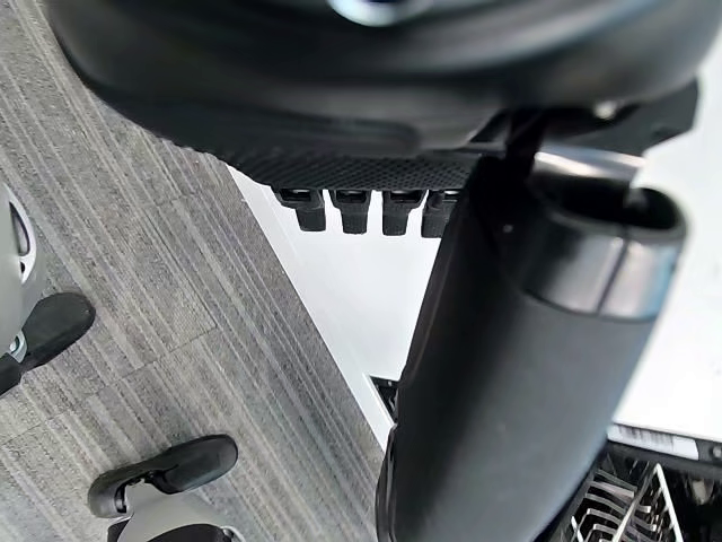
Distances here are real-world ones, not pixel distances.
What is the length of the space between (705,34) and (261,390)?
2.079 ft

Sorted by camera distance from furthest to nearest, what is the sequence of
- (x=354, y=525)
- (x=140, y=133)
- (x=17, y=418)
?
(x=354, y=525) → (x=140, y=133) → (x=17, y=418)

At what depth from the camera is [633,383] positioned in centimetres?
23.7

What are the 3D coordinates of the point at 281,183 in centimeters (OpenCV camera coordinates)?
(-2.4, -2.6, 8.6)

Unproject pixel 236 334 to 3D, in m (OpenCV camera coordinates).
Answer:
(-0.239, 0.082, 0.573)

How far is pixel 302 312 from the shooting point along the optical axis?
2.086 ft

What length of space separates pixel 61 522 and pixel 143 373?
22.0 centimetres

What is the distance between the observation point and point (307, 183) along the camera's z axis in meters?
0.09

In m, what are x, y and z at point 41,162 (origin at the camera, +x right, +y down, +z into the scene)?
(-0.469, -0.174, 0.461)

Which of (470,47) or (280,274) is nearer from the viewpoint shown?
(470,47)

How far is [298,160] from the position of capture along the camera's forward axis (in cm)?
7.4

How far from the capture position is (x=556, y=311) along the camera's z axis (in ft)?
0.14

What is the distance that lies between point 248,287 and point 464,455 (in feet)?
1.93

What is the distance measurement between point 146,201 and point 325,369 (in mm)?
411

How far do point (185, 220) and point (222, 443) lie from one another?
0.36 meters

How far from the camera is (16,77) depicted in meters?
0.45

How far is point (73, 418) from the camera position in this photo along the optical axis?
1.520ft

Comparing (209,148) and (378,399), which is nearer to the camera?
(209,148)

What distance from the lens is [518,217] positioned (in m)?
0.04

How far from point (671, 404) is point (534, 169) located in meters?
0.27

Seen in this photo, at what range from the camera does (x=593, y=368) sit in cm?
4.4

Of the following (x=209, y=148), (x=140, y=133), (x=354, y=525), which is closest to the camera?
(x=209, y=148)

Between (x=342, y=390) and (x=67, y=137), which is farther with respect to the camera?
(x=342, y=390)
